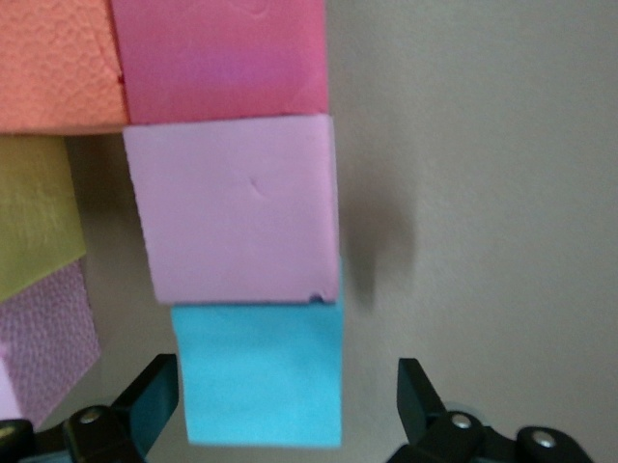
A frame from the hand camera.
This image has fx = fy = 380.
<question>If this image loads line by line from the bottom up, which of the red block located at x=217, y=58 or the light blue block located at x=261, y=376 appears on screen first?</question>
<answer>the light blue block</answer>
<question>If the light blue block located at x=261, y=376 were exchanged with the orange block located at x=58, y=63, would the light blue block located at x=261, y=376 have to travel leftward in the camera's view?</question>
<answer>yes</answer>
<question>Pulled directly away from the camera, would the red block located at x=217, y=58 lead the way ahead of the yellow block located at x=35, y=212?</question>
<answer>no</answer>
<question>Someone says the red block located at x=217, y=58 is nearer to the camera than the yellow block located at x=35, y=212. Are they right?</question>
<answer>yes</answer>
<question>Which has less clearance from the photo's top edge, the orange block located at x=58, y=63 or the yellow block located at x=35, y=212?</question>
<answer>the orange block</answer>
